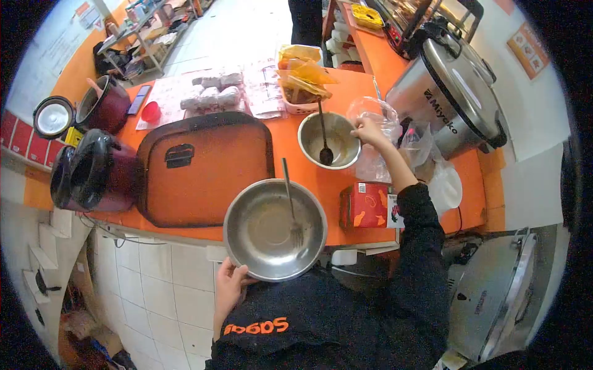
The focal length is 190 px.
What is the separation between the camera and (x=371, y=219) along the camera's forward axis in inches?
16.80

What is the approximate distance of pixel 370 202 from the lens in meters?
0.435

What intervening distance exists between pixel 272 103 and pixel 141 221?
0.589 m

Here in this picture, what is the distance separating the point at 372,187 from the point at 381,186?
0.104 ft

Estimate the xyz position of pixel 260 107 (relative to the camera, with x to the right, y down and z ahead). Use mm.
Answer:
(-84, -256, 595)

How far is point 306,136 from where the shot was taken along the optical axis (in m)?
0.515

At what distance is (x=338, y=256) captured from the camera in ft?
1.686

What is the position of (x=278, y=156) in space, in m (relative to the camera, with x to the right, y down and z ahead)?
(-0.024, -0.087, 0.592)

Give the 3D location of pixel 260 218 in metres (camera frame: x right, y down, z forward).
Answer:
(-0.056, 0.076, 0.411)

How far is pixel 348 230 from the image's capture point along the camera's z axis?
505 mm

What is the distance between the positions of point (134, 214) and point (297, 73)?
66.1 cm

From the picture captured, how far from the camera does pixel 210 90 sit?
51.8cm

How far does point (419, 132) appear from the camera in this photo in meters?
0.434

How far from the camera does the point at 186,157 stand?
42.0 cm

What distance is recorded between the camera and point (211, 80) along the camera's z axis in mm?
525
